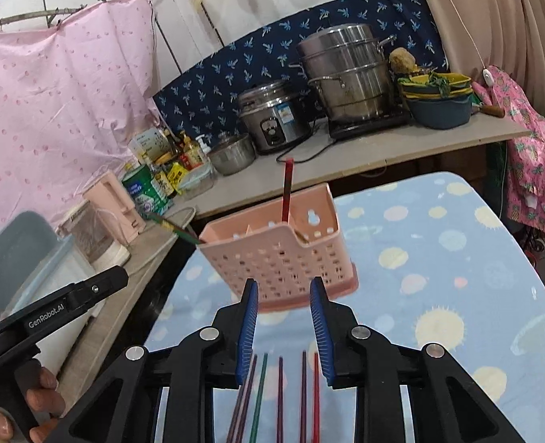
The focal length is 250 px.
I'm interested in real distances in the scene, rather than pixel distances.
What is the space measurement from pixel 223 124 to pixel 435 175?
3.460ft

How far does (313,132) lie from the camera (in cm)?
98.5

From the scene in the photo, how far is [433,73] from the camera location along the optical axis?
486mm

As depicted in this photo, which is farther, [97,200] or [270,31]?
[270,31]

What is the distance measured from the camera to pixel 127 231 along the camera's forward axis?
74.0cm

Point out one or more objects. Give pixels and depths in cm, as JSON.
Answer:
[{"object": "red chopstick", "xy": [287, 191], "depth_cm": 26.2}]

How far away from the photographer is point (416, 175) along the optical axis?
63.9 cm

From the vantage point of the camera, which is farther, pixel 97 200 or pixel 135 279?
pixel 97 200

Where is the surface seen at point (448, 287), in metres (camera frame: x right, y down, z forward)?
(0.226, 0.085, 0.254)

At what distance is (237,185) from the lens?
31.98 inches

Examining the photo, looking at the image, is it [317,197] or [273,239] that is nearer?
[273,239]

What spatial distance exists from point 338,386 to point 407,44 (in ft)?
3.813

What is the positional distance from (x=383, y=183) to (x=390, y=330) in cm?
49.4

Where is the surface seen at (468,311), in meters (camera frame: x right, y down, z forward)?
(0.233, 0.107, 0.213)

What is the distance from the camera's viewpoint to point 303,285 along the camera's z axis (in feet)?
1.080

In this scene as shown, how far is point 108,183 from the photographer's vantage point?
672 mm

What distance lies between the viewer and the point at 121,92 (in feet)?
2.982

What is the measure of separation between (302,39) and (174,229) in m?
1.007
